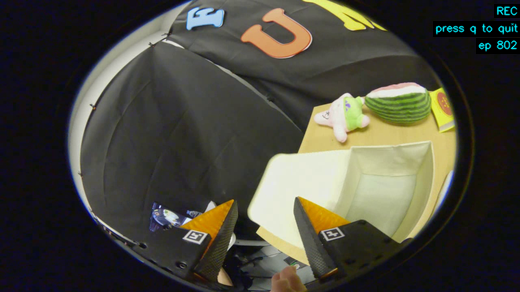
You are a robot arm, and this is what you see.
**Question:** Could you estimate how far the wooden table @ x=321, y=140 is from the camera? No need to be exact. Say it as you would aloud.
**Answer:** Five hundred twenty-nine millimetres

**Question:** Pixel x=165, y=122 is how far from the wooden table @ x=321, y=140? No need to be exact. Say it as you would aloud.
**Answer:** Eight hundred seventy-four millimetres

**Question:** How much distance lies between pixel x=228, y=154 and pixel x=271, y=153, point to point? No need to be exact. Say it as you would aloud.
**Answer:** Three hundred eleven millimetres

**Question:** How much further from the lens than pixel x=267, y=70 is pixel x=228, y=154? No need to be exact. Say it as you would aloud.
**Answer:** Two hundred twenty-two millimetres

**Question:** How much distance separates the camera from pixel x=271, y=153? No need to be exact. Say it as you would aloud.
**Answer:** Nine hundred fifty-eight millimetres

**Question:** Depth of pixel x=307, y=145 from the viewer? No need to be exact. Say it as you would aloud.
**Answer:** Five hundred eighty-one millimetres

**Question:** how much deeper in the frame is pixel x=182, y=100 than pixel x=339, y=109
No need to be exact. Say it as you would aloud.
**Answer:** Two hundred fifty-nine millimetres

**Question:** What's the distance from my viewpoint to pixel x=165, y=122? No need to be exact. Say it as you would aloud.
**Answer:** Six hundred thirty-one millimetres

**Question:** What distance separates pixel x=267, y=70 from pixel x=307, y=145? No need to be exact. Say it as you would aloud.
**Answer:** Five hundred thirty-two millimetres

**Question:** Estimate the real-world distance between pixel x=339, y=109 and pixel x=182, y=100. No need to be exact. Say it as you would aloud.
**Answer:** Eight hundred forty-three millimetres

